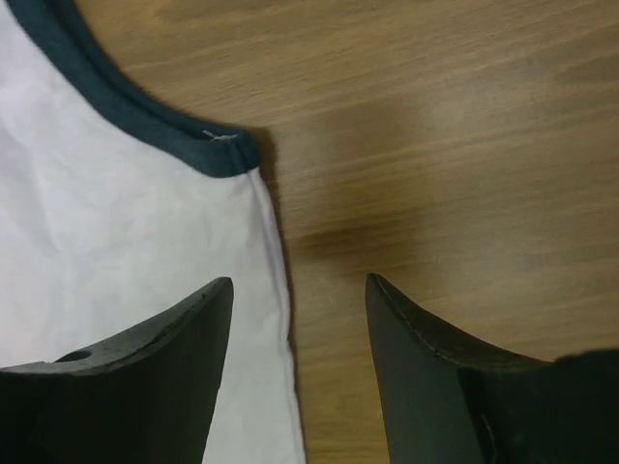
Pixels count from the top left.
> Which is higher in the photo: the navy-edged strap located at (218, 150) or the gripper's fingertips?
The navy-edged strap located at (218, 150).
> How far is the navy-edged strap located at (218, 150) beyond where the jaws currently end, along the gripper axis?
Approx. 5.1 cm.
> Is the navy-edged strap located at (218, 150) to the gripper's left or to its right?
Left.
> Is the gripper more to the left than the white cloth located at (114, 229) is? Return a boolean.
False
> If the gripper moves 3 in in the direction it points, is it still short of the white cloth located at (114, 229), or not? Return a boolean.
False
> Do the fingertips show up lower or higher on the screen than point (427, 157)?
Lower.
